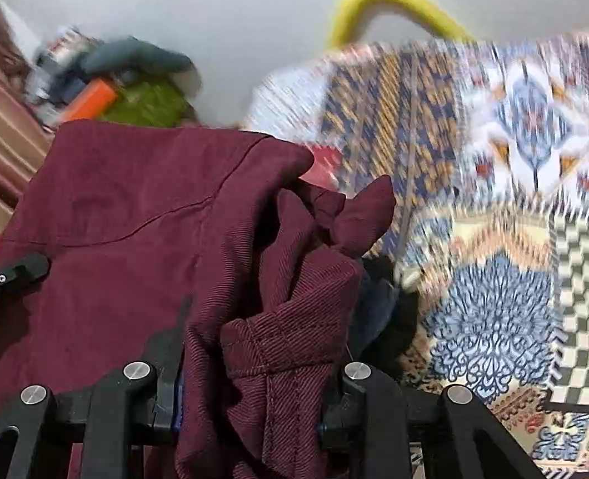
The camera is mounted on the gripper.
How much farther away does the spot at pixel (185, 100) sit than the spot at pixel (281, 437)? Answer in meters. 1.444 metres
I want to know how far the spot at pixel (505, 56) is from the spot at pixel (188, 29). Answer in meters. 1.289 metres
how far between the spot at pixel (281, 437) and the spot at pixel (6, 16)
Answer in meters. 2.229 metres
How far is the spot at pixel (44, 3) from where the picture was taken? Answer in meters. 1.074 metres
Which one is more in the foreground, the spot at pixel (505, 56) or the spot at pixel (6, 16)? the spot at pixel (505, 56)
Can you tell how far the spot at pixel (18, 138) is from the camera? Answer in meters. 1.158 metres
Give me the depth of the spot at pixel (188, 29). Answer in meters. 1.191 metres
